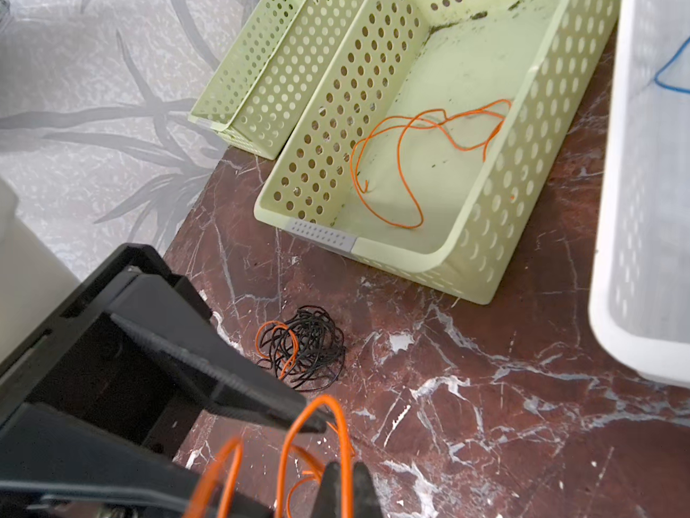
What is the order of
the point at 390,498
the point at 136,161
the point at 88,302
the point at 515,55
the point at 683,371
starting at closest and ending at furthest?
the point at 683,371 → the point at 88,302 → the point at 390,498 → the point at 515,55 → the point at 136,161

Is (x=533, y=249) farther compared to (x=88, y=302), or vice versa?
(x=533, y=249)

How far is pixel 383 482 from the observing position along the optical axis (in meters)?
0.235

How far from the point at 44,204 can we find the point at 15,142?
94 millimetres

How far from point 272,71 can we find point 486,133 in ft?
1.032

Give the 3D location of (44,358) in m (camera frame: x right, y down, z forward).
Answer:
(-0.096, 0.030, 0.113)

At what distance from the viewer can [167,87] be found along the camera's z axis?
0.663 m

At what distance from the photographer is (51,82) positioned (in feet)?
1.869

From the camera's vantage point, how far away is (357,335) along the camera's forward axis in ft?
0.990

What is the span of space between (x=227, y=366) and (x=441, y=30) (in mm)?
418

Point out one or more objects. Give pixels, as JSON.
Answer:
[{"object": "tangled black cable ball", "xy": [306, 346]}, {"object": "looped orange cable", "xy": [314, 449]}, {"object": "separate orange cable", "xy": [445, 121]}]

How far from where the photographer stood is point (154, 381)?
14.5 cm

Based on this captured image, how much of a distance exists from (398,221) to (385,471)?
0.610 ft

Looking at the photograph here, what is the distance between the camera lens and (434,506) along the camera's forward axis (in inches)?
8.29

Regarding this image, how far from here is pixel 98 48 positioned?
1.946 feet

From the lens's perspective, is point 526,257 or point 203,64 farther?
point 203,64

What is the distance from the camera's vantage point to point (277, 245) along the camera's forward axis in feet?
1.435

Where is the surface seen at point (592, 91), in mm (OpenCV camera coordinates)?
(174, -110, 259)
